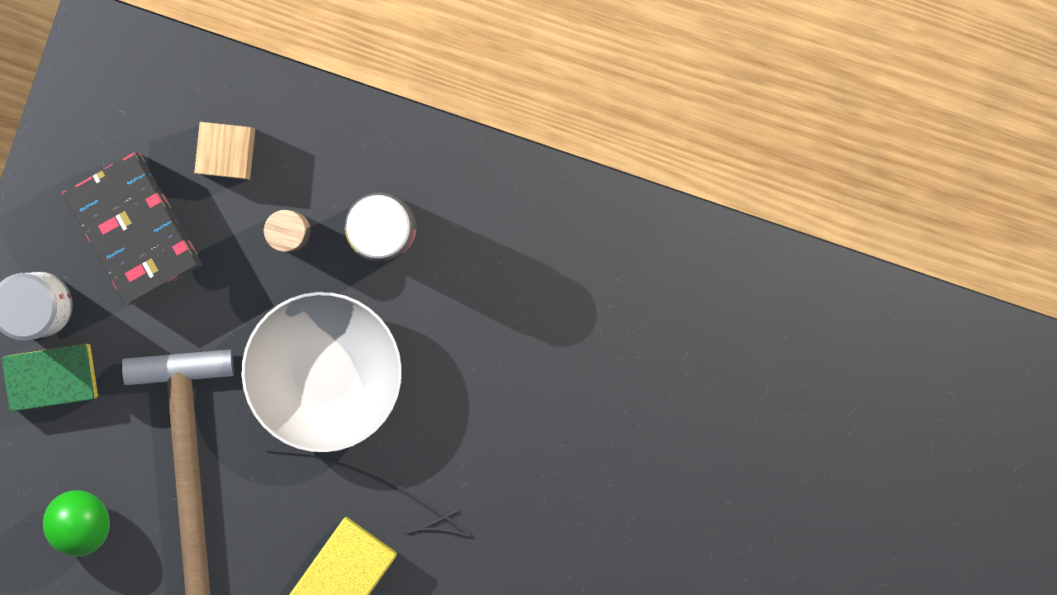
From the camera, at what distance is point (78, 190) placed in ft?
11.164

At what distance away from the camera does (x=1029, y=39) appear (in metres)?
4.178

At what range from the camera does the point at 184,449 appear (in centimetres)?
344.5

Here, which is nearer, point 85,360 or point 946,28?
point 85,360

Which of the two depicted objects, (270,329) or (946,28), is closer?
(270,329)

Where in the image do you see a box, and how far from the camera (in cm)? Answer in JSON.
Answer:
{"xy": [132, 228], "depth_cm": 340.3}

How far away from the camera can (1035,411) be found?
11.377 feet

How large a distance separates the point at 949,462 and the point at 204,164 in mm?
811

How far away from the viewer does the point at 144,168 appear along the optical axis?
3.423 m

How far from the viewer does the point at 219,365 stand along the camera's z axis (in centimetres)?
344.2

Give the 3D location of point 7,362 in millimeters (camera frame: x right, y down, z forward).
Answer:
(-524, 65, 3435)

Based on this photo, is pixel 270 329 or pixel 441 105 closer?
pixel 270 329

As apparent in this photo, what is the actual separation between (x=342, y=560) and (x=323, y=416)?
148 millimetres

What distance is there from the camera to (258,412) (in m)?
3.426

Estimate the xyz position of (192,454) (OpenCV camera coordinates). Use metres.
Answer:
(-0.339, 0.158, 3.448)

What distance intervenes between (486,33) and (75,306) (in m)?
0.885

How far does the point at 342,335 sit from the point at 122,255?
0.780 ft

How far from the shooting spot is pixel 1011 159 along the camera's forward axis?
13.717 ft

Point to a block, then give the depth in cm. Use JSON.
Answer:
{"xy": [225, 150], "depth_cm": 341.3}
